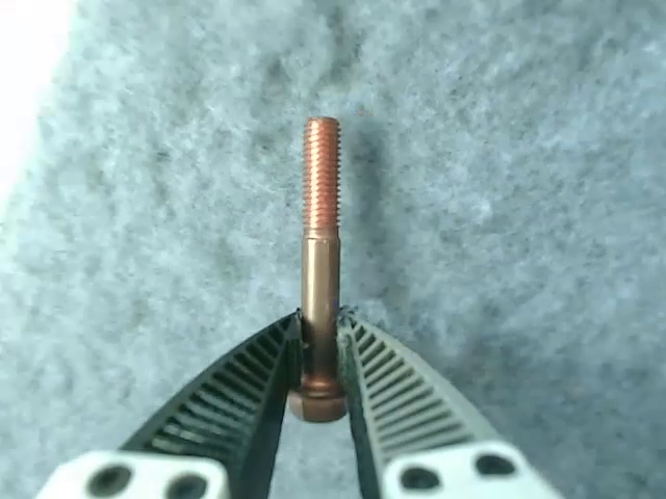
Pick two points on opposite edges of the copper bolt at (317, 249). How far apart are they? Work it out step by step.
Physical size ~ 7.6 cm
Opposite edges: (317, 117), (317, 421)
Apparent size = 421 - 117 = 304 px
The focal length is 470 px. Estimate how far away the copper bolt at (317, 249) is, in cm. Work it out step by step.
Depth = focal length * physical size / apparent size = 470 * 7.6 / 304 = 11.8 cm
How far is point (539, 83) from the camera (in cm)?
11.3
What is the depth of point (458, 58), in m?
0.12
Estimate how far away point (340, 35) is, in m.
0.12
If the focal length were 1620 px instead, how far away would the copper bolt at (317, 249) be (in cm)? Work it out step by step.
Depth = focal length * physical size / apparent size = 1620 * 7.6 / 304 = 40.5 cm
